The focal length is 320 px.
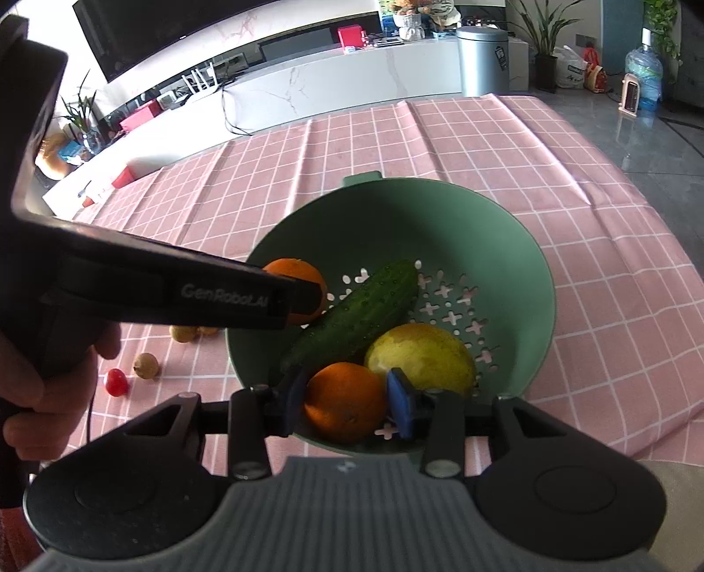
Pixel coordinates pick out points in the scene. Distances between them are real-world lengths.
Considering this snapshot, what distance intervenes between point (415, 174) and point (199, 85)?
5.939ft

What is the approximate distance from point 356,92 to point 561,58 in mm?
1248

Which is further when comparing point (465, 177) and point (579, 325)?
point (465, 177)

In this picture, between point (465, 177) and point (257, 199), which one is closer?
point (465, 177)

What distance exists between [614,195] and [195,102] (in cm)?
182.8

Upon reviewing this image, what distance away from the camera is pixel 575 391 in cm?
18.6

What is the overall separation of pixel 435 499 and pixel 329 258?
0.230 meters

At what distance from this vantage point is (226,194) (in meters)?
0.440

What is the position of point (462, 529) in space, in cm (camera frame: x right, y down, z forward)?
(1.8, 3.6, 4.0)

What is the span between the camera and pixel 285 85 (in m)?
1.394

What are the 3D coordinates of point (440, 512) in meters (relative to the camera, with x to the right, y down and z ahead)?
(0.015, 0.035, 0.044)

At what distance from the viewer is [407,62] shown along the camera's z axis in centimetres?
130.9

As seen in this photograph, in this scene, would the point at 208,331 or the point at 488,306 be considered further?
the point at 208,331

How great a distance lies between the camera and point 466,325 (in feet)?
0.781

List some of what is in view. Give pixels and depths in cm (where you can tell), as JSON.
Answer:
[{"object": "green colander", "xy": [440, 185], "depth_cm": 22.1}, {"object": "cucumber", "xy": [361, 308], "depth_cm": 21.2}, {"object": "cherry tomato", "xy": [115, 382], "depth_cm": 25.9}, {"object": "orange", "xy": [297, 269]}, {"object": "yellow fruit", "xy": [423, 357], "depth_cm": 14.9}]

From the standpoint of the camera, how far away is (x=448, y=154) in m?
0.382

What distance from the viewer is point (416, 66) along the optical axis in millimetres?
1326

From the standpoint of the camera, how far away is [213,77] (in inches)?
56.66
